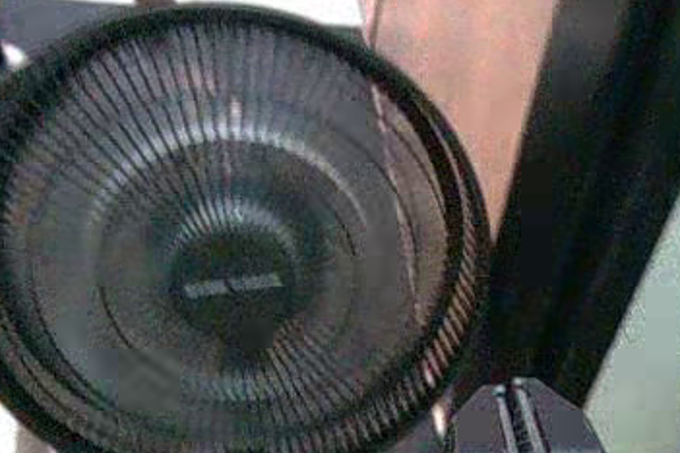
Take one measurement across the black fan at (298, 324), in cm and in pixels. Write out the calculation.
Real size ≈ 30.9 cm
Opposite edges: (44, 438), (486, 241)
Size in the image = √((486 − 44)² + (438 − 241)²) = 484 px
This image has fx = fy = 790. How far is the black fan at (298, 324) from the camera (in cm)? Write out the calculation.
Distance from the camera = focal length × real size / size in the image = 790 × 30.9 / 484 = 50.4 cm
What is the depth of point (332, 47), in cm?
45.5
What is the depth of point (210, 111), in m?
0.462
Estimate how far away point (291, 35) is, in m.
0.448
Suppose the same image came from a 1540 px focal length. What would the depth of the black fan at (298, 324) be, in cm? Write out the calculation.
Distance from the camera = focal length × real size / size in the image = 1540 × 30.9 / 484 = 98.3 cm
